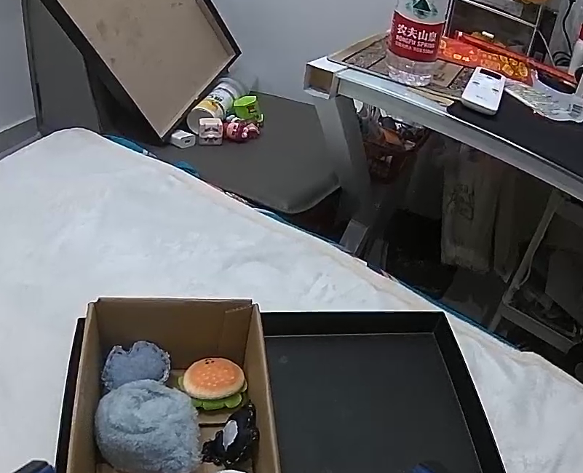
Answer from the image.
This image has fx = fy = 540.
Measured from the camera, the point at x=25, y=284 is 23.7 inches away.
Along the camera's viewing axis, the point at x=570, y=29 is 30.7 inches out.
The estimated depth of the point at x=516, y=439 from the camera is 19.5 inches.
The distance between the lens and the point at x=170, y=219 is 28.5 inches.
The point at x=116, y=324 appears at a camera distance of 18.4 inches.
